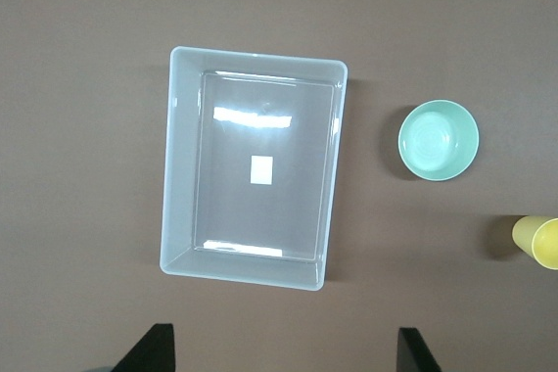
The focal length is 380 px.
1. To place the yellow cup at the small white label, would a person move it down or up in the picture?
up
2. To land on the yellow cup, should the mint green bowl at column 439, row 134 move up or down on screen?
down
3. Can you confirm whether the mint green bowl at column 439, row 134 is wider than 9 cm?
yes
4. Taking the mint green bowl at column 439, row 134 as the fixed target, in which direction, right or left, must the yellow cup travel within the frame?
left
5. With the small white label as the goal, is the required motion of the yellow cup to the left or to the right in the image?
left
